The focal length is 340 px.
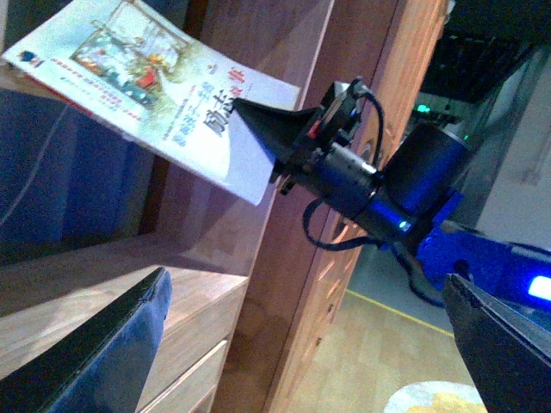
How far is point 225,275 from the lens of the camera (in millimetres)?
774

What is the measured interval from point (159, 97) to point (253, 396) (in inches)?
35.41

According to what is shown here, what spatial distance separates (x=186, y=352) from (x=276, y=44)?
64.7 centimetres

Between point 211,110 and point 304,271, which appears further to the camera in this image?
point 304,271

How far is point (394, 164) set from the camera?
13.38 inches

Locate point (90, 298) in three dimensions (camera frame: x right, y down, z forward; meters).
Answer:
(-0.299, 0.144, 0.553)

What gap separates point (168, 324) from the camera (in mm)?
544

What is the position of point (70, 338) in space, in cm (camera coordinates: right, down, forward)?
(-4.2, 2.6, 7.0)

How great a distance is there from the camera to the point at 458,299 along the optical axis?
95mm

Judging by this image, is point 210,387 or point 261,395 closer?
point 210,387

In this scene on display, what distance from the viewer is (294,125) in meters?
0.339

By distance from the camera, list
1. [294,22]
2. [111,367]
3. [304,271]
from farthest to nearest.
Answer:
1. [304,271]
2. [294,22]
3. [111,367]

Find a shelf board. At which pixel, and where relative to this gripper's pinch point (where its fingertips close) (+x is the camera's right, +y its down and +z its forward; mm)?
(199,293), offset (-156, 140, 562)

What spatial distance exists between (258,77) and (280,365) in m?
0.795

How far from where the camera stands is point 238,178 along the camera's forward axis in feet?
1.068

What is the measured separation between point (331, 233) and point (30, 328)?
0.648 meters

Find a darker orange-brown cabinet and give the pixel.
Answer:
(379, 103)

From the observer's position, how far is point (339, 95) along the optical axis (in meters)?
0.323

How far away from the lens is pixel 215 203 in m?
0.817
